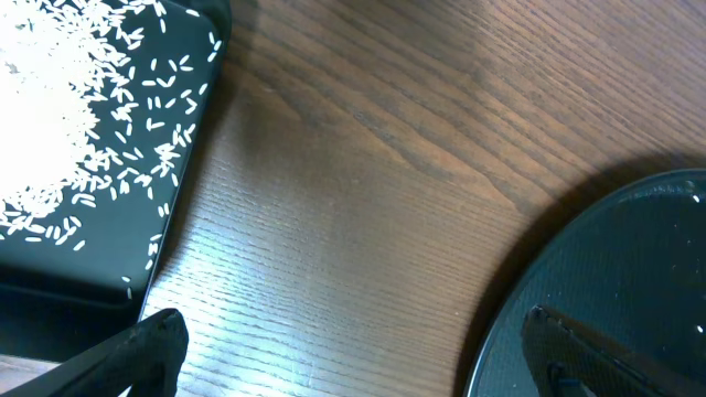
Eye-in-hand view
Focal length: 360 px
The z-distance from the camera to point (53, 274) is 18.6 cm.
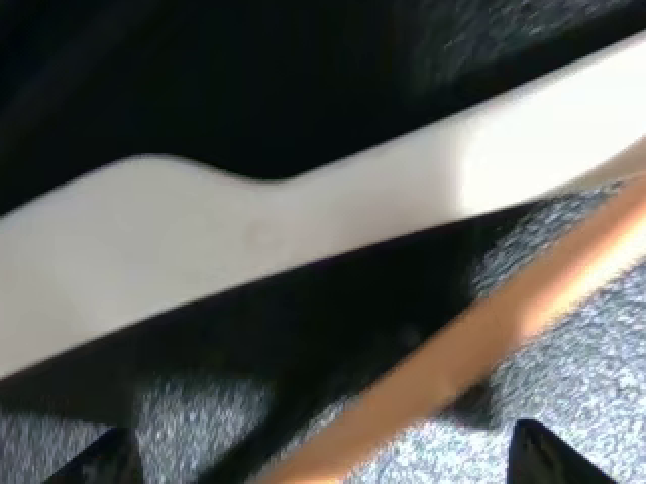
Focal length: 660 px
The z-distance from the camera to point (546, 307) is 9.3 cm.
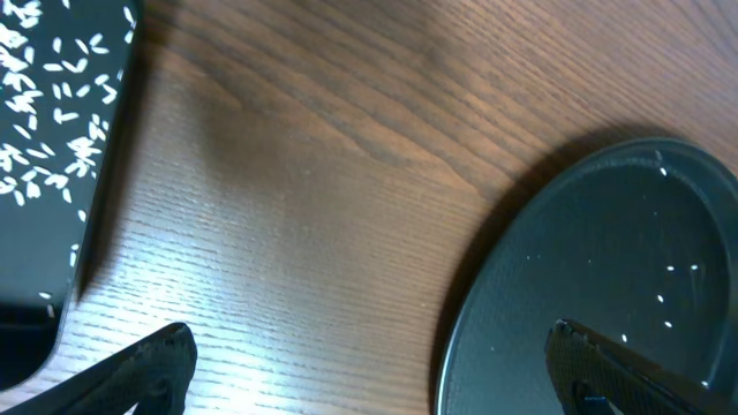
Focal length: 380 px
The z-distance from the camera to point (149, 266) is 19.5 cm.
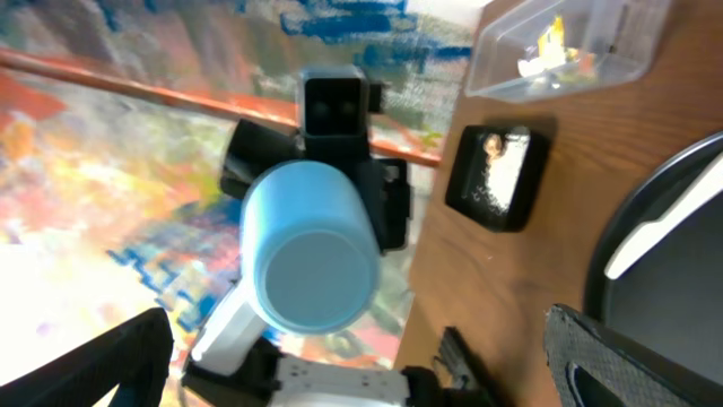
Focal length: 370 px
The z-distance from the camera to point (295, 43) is 95.1 cm.
